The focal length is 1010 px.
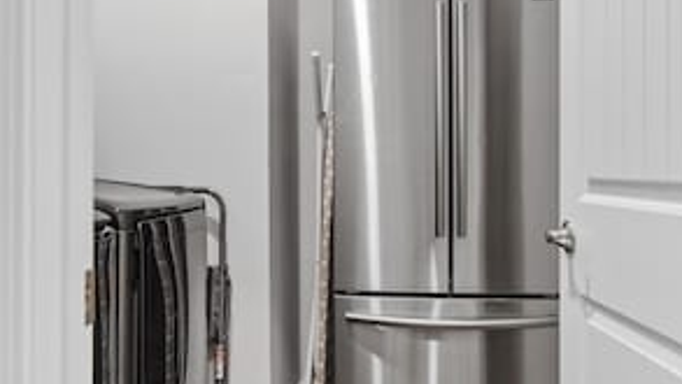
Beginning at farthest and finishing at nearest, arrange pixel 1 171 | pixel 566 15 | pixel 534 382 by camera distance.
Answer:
1. pixel 534 382
2. pixel 566 15
3. pixel 1 171

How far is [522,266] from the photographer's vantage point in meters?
3.26

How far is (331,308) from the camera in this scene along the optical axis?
350cm

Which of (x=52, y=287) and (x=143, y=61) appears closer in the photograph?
(x=52, y=287)

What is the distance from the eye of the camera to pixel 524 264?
326 centimetres

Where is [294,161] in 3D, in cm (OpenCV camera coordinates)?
(-18, -12, 397)

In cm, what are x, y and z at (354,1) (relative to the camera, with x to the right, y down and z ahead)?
(4, -62, 325)

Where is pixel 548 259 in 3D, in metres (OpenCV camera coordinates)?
(0.66, 0.21, 3.27)

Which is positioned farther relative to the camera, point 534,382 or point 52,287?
point 534,382

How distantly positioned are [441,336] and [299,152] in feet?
3.74

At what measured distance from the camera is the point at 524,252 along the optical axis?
3258mm

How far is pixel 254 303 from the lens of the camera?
10.9 ft

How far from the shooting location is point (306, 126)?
4.08 metres

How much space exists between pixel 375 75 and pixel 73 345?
234 centimetres

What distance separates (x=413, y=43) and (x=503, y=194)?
56 centimetres

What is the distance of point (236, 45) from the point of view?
3300mm

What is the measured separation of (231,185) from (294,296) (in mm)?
775

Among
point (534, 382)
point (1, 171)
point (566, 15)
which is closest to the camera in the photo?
point (1, 171)

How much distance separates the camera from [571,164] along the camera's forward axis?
1.86m

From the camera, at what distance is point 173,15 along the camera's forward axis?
3.33 metres

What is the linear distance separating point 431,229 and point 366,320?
1.18 feet

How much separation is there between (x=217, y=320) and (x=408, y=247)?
649 mm

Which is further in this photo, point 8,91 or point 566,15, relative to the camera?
point 566,15
